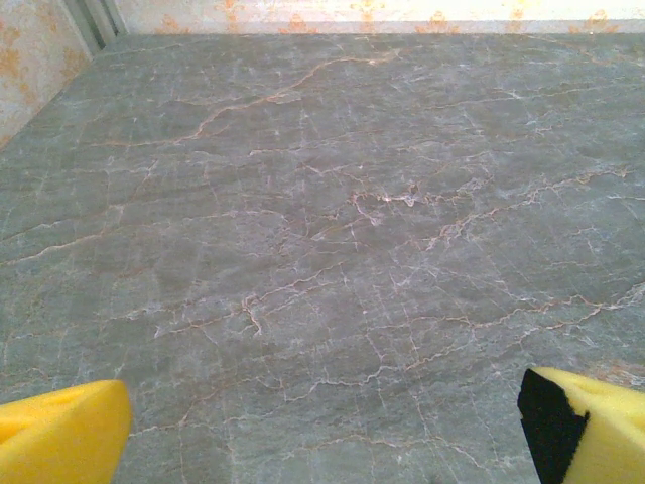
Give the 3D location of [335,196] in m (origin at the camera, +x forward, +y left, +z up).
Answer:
(0.234, -0.010, 0.028)

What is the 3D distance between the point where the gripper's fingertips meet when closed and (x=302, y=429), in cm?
7.2

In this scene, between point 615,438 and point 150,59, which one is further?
point 150,59

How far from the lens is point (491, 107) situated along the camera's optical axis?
28.0 cm

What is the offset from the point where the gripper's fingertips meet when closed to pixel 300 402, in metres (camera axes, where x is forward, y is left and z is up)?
(0.067, 0.008, -0.030)

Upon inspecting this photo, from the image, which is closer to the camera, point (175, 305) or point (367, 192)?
point (175, 305)

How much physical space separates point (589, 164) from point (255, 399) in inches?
9.10

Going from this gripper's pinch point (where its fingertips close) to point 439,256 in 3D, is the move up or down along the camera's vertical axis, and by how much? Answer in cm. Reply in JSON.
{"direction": "up", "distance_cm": 2.8}

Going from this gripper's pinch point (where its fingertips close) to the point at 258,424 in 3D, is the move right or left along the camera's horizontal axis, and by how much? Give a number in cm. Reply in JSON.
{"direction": "left", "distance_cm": 2.5}

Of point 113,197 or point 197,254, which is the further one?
point 113,197

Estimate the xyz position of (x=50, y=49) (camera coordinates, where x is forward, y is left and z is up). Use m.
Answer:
(0.384, 0.261, 0.189)

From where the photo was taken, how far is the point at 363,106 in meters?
0.291

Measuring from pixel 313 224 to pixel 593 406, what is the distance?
0.540ft

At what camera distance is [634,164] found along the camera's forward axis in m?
0.233

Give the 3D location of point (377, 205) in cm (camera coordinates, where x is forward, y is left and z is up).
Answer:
(22.7, -3.4, 2.2)

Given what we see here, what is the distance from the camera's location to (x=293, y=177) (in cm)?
24.7

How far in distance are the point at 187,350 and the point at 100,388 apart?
0.097 meters

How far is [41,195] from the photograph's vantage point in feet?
0.834

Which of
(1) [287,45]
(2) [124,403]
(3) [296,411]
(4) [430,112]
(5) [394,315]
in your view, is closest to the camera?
(2) [124,403]

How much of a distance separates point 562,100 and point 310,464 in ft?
0.946

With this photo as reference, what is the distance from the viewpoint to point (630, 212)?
0.211 meters

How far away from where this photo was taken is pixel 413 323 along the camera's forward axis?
0.179 metres

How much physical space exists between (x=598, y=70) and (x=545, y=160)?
0.126 meters

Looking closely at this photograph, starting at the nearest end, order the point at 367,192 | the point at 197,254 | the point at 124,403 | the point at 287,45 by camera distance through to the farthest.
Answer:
1. the point at 124,403
2. the point at 197,254
3. the point at 367,192
4. the point at 287,45

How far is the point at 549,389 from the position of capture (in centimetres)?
8.2

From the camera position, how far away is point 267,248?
0.213 metres

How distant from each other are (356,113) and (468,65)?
0.366ft
